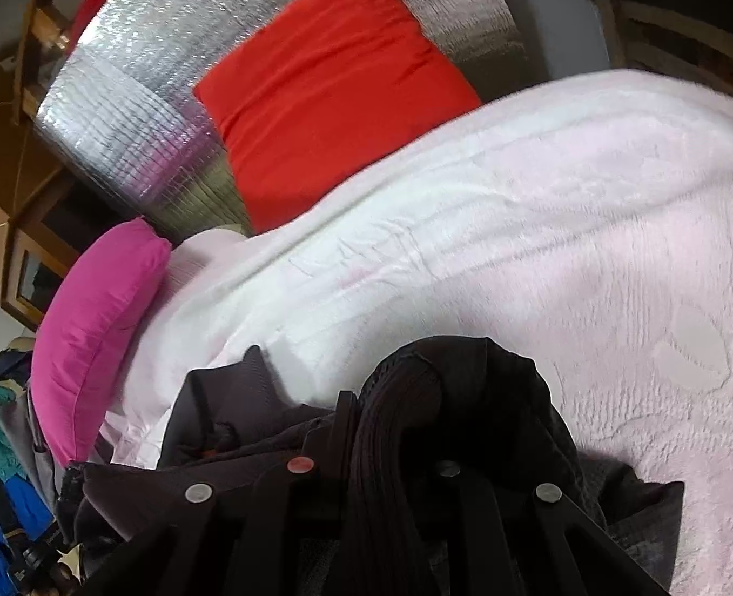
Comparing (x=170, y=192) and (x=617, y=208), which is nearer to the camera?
(x=617, y=208)

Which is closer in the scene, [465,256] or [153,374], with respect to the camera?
[465,256]

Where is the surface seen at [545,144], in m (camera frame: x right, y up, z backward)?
(0.154, 0.135, -0.236)

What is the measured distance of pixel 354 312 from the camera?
0.829ft

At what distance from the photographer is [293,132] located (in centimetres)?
43.0

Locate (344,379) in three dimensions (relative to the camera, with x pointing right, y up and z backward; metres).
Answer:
(-0.015, -0.055, -0.222)

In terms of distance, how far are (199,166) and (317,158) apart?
406mm

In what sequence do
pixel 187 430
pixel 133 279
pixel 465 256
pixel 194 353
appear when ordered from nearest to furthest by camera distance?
pixel 465 256 < pixel 187 430 < pixel 133 279 < pixel 194 353

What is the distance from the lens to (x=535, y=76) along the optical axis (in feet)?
1.632

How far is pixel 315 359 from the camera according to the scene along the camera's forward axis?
0.250 metres

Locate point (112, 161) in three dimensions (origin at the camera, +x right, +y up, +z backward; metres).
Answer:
(-0.612, 0.340, -0.577)

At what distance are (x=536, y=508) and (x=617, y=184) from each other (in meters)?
0.221

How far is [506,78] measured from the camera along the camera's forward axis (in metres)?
0.506

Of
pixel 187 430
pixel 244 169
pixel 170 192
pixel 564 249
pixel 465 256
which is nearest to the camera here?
pixel 564 249

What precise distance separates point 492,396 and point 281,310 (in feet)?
0.802

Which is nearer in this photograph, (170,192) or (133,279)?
(133,279)

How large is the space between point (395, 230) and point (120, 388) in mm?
448

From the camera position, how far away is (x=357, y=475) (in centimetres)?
7.2

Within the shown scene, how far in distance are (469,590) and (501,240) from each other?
0.676 feet

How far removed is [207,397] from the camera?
0.276 meters

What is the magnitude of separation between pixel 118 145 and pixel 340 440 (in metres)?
0.837

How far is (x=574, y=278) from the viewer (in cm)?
16.2

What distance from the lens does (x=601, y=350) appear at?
13.4cm
